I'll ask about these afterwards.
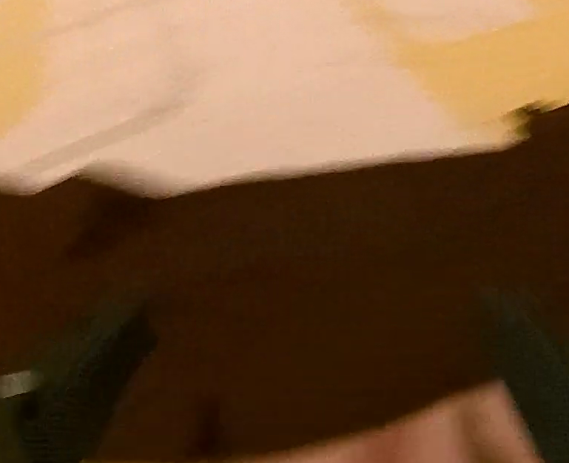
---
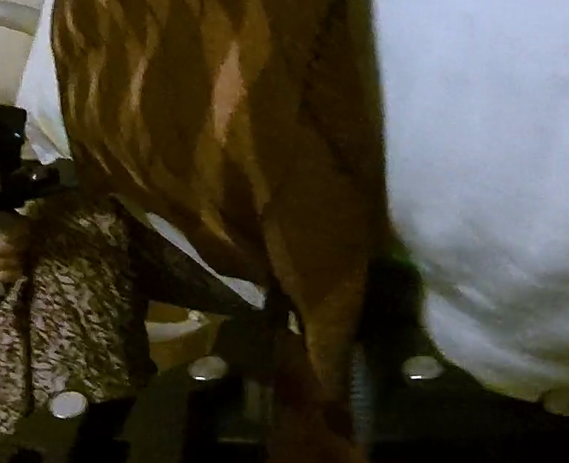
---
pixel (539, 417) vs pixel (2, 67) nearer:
pixel (539, 417)
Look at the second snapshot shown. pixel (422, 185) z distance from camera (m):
0.085
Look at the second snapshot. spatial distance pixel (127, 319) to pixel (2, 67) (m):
0.850
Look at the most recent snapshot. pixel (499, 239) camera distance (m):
0.072
